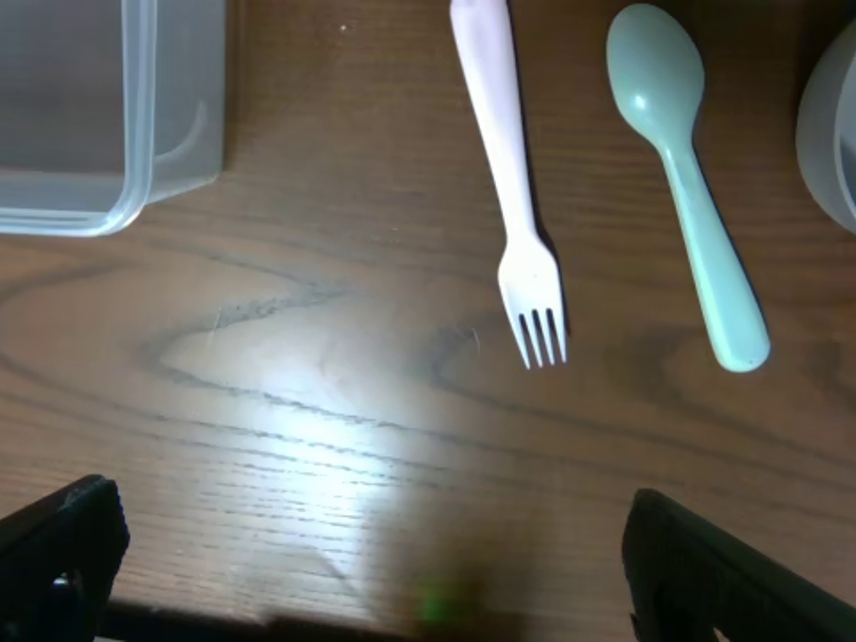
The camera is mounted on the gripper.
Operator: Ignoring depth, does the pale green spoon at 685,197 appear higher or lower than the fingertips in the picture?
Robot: Higher
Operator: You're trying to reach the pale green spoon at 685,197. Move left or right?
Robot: Right
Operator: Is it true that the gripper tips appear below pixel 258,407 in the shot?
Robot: Yes
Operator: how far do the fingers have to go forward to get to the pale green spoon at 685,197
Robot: 6.5 inches
